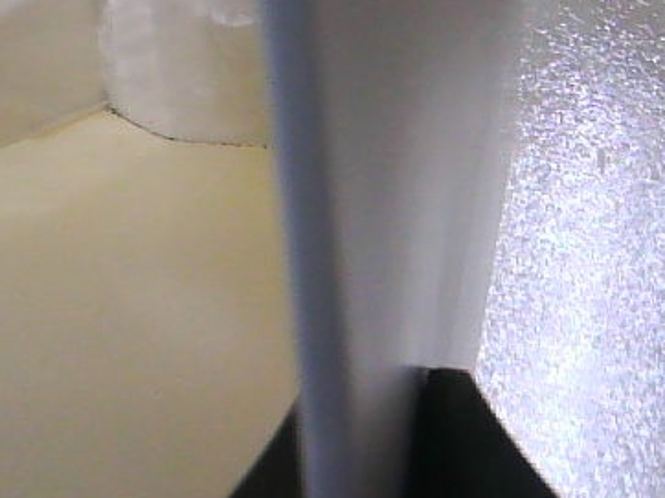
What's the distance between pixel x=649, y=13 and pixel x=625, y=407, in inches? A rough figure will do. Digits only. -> 11
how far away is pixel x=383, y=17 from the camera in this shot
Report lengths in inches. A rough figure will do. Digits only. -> 3
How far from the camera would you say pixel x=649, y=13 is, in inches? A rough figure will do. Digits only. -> 25
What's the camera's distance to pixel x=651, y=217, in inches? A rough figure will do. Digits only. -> 26
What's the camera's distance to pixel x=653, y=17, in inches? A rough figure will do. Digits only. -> 25
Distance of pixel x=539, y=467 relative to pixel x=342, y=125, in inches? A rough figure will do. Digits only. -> 27
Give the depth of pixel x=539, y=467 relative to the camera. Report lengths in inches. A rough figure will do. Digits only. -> 28
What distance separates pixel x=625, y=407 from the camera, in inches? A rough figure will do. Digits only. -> 27
